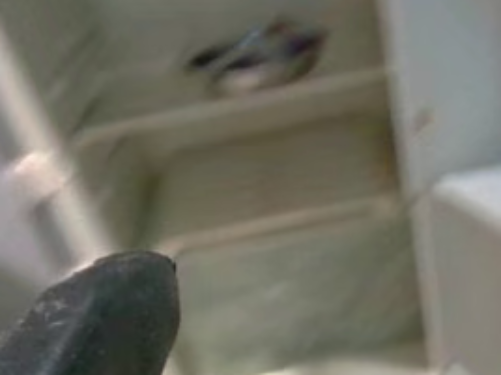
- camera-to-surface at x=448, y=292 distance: 0.566 m
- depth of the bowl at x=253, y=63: 0.698 m
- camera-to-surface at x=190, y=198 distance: 0.858 m
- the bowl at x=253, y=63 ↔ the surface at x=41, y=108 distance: 0.216 m
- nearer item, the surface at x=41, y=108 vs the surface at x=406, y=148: The surface at x=406, y=148
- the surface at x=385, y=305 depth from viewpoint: 0.842 m
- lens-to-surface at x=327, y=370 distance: 0.869 m
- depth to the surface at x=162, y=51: 0.906 m
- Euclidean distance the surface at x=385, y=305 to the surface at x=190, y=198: 0.296 m
